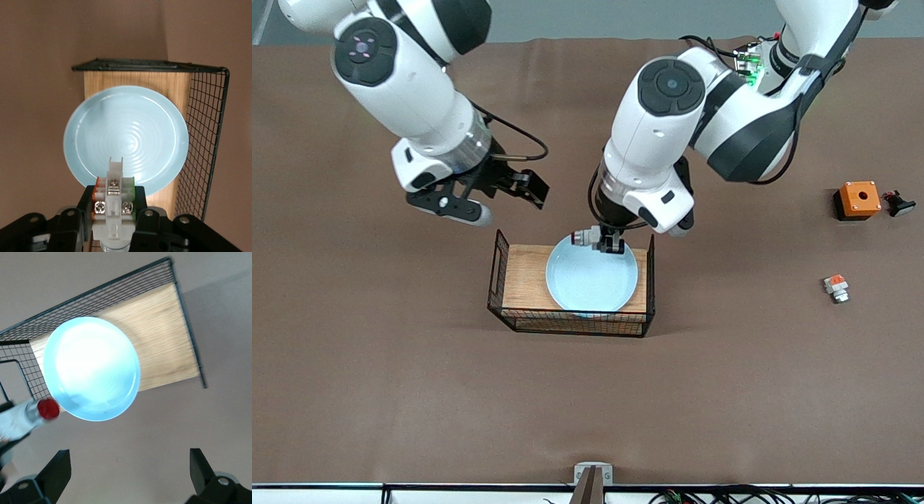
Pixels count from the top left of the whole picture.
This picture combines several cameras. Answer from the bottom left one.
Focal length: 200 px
How much left-right adjustment before the fingers are lined up with the pale-blue plate seen at column 90, row 368? [cm] Roughly is fine. left by 8 centimeters
Left or right: which way must the jaws travel to line up with the plastic bottle seen at column 27, row 415? left
Does the TCP fall short of the plastic bottle seen at column 27, row 415 after 30 centimeters along its heading? Yes or no? no
